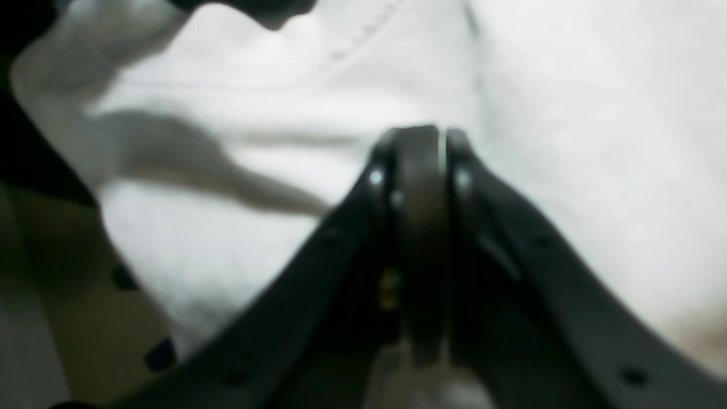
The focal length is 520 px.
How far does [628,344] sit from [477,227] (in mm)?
36

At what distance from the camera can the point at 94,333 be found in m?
1.450

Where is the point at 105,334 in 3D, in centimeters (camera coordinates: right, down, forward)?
(-65.0, 33.4, 143.1)

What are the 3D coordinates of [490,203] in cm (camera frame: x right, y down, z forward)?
(2.3, 0.0, 9.2)

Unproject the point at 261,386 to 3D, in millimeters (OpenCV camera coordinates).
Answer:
(-11, 21, 60)

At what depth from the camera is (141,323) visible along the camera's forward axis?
1378 mm

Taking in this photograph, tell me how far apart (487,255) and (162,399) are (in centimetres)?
5.2

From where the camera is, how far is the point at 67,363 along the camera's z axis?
1.481 metres

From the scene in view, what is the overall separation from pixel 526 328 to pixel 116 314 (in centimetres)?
151.8

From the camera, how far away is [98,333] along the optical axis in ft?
4.743

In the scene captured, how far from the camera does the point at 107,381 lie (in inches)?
55.07

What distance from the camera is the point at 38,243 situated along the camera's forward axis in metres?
1.621

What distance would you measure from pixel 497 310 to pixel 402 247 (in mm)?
22

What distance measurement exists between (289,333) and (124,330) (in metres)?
1.485

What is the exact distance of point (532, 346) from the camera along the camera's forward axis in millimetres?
72

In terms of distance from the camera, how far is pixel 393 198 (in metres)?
0.100

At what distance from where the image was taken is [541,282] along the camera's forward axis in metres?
0.072
